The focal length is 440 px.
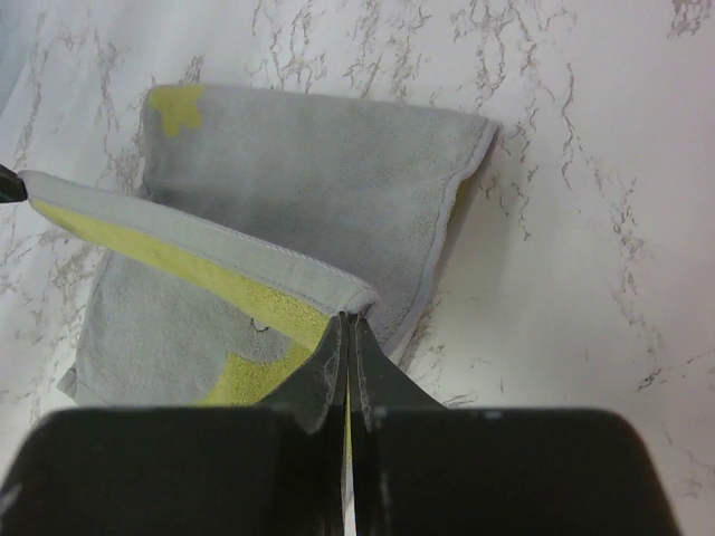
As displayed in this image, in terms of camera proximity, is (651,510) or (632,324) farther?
(632,324)

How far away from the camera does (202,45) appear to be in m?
0.342

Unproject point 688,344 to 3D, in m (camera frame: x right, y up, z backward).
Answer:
(0.147, -0.033, -0.191)

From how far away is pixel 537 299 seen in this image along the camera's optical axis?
0.217m

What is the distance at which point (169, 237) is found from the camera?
0.635 feet

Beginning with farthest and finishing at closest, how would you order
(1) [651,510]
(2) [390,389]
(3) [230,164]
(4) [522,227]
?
(3) [230,164] > (4) [522,227] > (2) [390,389] > (1) [651,510]

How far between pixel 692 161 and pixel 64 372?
1.410ft

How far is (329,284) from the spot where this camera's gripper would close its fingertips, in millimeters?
19

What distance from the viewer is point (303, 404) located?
0.080 meters

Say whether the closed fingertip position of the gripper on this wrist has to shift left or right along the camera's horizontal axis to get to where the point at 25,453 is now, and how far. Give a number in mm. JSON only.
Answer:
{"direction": "left", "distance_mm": 24}

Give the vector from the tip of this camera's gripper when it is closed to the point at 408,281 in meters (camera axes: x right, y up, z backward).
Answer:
(0.028, 0.014, -0.067)

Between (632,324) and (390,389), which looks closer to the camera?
(390,389)

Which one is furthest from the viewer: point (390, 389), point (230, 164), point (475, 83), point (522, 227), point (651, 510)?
point (230, 164)

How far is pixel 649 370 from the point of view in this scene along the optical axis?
0.195 meters

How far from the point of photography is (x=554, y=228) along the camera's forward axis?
220mm

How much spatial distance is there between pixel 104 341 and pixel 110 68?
24.1 centimetres

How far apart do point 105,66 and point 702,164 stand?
446mm

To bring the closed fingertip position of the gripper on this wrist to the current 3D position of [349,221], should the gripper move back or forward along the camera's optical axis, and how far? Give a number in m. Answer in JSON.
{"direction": "forward", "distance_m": 0.094}

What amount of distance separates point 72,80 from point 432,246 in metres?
0.389

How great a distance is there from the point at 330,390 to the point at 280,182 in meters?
0.203

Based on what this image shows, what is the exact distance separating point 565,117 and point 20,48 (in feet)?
1.716

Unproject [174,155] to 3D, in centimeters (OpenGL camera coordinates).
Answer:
(-12.6, 7.9, -30.4)

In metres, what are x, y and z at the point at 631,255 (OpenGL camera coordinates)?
(0.131, 0.007, -0.205)

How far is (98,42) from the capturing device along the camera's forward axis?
395 millimetres

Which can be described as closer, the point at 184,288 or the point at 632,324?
the point at 632,324

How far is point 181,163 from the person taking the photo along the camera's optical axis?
11.89 inches

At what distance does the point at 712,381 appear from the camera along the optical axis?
0.186 metres
